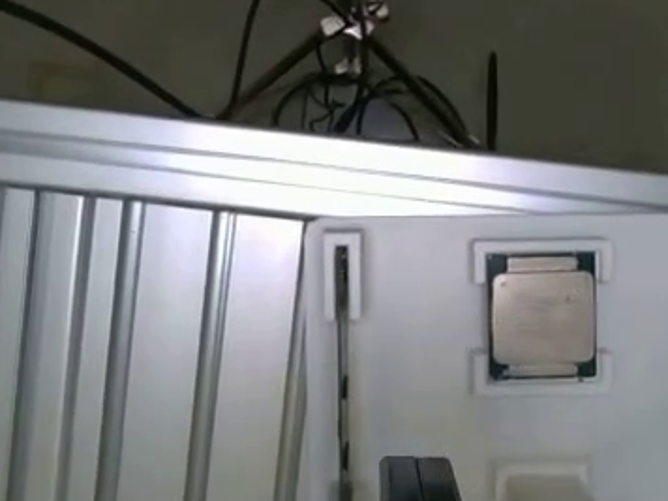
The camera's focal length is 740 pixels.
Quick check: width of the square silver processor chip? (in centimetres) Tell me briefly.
To grasp the square silver processor chip, the gripper must open about 4.1 centimetres.
